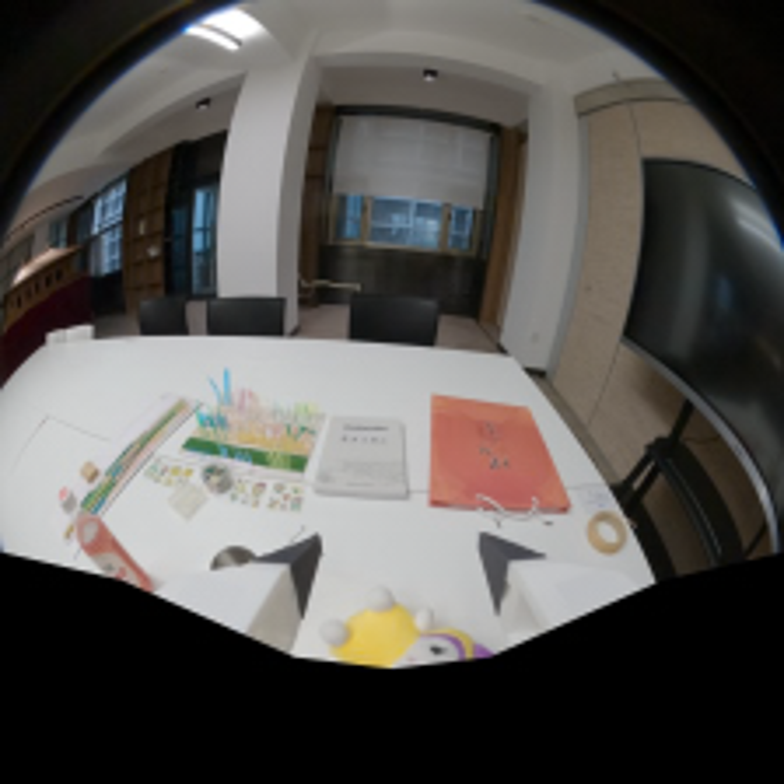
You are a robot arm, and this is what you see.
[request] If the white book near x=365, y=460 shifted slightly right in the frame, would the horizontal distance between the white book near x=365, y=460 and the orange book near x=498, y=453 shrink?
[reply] Yes
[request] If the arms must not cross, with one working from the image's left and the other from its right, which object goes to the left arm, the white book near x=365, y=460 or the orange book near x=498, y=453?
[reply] The white book
